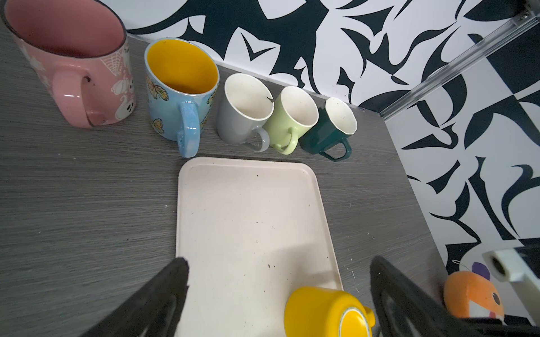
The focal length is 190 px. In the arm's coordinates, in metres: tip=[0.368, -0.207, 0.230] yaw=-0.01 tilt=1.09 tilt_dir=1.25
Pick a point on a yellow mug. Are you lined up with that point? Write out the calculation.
Yellow mug: at (323, 312)
Spot straight below the gripper: (198, 277)
Offset right in the image ≈ 0.139 m
Offset up in the image ≈ -0.037 m
Image right, in the arm's axes = (cos(yaw), sin(yaw)) = (cos(-0.01), sin(-0.01)) = (1.000, -0.010)
Image up, in the arm's axes = (-sin(yaw), cos(yaw)) = (0.010, 1.000)
Move = offset right × image right + offset up × image up = 0.139 × (1.000, -0.010) + (-0.037) × (0.010, 1.000) = (0.139, -0.038) m
Target = tip + move = (0.368, -0.207) + (0.139, -0.038) = (0.507, -0.245) m
Length of the move = √(0.139² + (-0.038)²) = 0.144 m
Lined up (within 0.02 m)? 0.144 ≥ 0.02, so no
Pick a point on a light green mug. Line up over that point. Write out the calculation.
Light green mug: at (283, 124)
Spot straight below the gripper: (198, 277)
Offset right in the image ≈ 0.086 m
Offset up in the image ≈ 0.217 m
Image right, in the arm's axes = (cos(yaw), sin(yaw)) = (cos(-0.01), sin(-0.01)) = (1.000, -0.010)
Image up, in the arm's axes = (-sin(yaw), cos(yaw)) = (0.010, 1.000)
Move = offset right × image right + offset up × image up = 0.086 × (1.000, -0.010) + 0.217 × (0.010, 1.000) = (0.088, 0.216) m
Target = tip + move = (0.368, -0.207) + (0.088, 0.216) = (0.456, 0.009) m
Length of the move = √(0.088² + 0.216²) = 0.233 m
Lined up already (within 0.02 m)? 0.233 ≥ 0.02, so no
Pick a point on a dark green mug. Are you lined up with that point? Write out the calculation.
Dark green mug: at (334, 127)
Spot straight below the gripper: (198, 277)
Offset right in the image ≈ 0.180 m
Offset up in the image ≈ 0.228 m
Image right, in the arm's axes = (cos(yaw), sin(yaw)) = (cos(-0.01), sin(-0.01)) = (1.000, -0.010)
Image up, in the arm's axes = (-sin(yaw), cos(yaw)) = (0.010, 1.000)
Move = offset right × image right + offset up × image up = 0.180 × (1.000, -0.010) + 0.228 × (0.010, 1.000) = (0.182, 0.226) m
Target = tip + move = (0.368, -0.207) + (0.182, 0.226) = (0.550, 0.019) m
Length of the move = √(0.182² + 0.226²) = 0.290 m
Lined up (within 0.02 m)? 0.290 ≥ 0.02, so no
